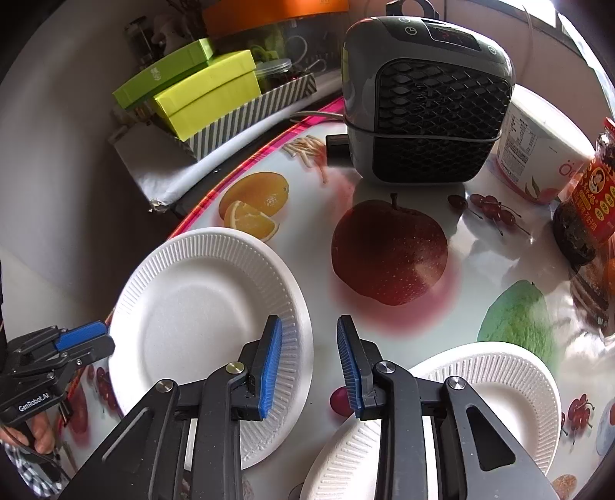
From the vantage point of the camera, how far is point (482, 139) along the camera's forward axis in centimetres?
11.1

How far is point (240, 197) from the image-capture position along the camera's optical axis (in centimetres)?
20.3

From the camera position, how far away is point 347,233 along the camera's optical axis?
166 mm

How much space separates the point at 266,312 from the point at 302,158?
15.2 centimetres

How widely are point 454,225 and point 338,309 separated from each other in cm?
10.9

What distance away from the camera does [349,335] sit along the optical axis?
9.6 centimetres

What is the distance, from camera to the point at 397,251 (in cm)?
15.3

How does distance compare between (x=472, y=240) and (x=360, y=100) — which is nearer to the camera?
(x=360, y=100)

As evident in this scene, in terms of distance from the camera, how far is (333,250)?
0.162 meters

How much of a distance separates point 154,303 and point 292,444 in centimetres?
14.6

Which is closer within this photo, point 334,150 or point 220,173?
point 334,150

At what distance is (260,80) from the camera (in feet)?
0.928

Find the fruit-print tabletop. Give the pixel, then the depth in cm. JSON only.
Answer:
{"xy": [391, 247], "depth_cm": 15.5}

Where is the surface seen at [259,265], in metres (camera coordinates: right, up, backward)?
(-0.030, -0.002, -0.147)

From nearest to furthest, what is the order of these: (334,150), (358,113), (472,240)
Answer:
(358,113), (472,240), (334,150)

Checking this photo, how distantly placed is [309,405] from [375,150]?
0.162 metres

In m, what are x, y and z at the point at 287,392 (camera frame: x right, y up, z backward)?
(-0.010, -0.067, -0.108)

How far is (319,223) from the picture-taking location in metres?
0.174
